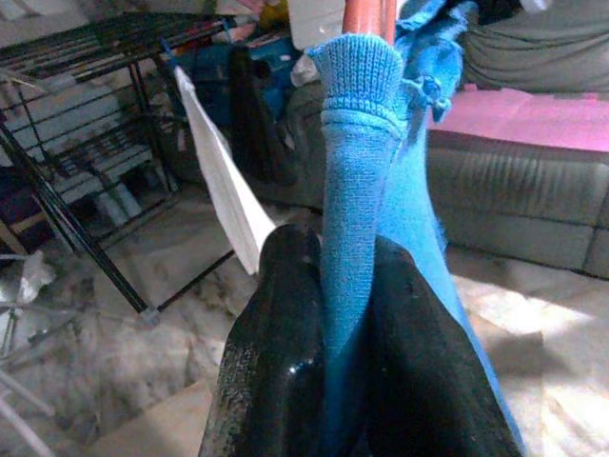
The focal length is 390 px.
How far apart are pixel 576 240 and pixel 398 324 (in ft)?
3.844

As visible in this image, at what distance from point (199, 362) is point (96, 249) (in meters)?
0.471

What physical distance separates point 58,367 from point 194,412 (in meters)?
0.564

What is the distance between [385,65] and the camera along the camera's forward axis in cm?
6.5

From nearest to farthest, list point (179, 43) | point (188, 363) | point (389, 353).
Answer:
point (389, 353) < point (179, 43) < point (188, 363)

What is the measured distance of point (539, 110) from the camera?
3.425 ft

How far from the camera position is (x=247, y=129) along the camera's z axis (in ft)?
3.209

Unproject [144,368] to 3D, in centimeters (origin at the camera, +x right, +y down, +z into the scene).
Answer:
(-48.6, 42.1, 114.5)

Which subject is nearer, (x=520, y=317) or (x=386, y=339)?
(x=386, y=339)

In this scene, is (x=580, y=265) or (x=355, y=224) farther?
(x=580, y=265)

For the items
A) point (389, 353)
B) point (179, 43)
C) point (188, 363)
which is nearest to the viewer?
point (389, 353)

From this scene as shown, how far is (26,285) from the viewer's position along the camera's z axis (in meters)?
1.348

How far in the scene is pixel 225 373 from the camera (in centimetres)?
5.9

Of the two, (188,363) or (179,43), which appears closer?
(179,43)

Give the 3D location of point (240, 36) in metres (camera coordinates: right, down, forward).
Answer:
(-0.246, -0.701, 1.411)

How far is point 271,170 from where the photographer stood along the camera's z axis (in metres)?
1.007

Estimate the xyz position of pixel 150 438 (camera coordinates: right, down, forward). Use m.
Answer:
(-0.389, 0.525, 0.955)

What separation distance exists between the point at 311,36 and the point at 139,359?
46.18 inches

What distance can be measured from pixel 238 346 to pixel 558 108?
125.2 cm

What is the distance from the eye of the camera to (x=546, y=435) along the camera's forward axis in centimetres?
81.2

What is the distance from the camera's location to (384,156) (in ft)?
0.217

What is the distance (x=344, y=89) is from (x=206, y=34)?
0.996m

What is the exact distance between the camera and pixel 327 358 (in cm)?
6.7
